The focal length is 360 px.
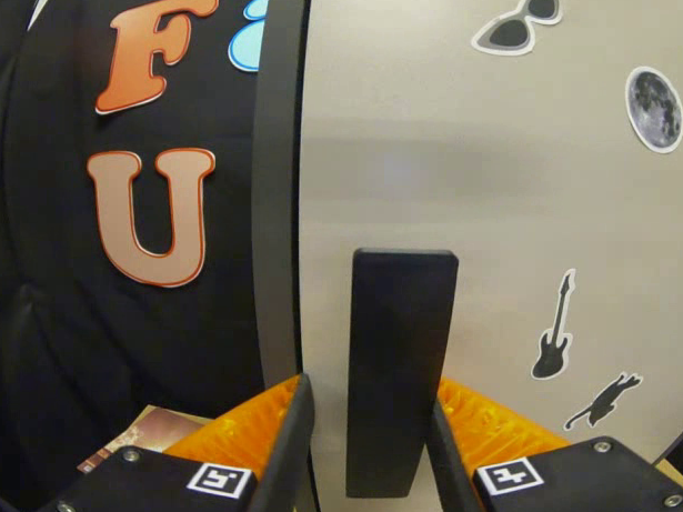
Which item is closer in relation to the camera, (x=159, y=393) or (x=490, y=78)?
(x=490, y=78)

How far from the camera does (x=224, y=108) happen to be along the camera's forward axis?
0.555 meters

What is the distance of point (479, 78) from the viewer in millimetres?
110

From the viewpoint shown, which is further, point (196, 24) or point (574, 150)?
point (196, 24)

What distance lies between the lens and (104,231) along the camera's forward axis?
63.0 centimetres

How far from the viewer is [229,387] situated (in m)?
0.697

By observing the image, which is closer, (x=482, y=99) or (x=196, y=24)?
(x=482, y=99)

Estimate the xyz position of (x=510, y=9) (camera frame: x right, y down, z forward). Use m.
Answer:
(0.065, -0.111, 0.100)

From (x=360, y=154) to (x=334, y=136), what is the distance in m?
0.012

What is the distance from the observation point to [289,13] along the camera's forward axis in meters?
0.110

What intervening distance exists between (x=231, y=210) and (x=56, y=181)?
1.554 ft

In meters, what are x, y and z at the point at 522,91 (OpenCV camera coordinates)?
(0.067, -0.070, 0.110)

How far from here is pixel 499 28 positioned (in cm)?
10.3

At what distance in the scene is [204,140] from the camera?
0.567 metres

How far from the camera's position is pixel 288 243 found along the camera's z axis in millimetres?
138

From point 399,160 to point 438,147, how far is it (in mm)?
15

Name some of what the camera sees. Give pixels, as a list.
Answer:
- black upright handle [401, 369]
- white shoe cabinet door [535, 181]

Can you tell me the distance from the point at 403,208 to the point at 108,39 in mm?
873
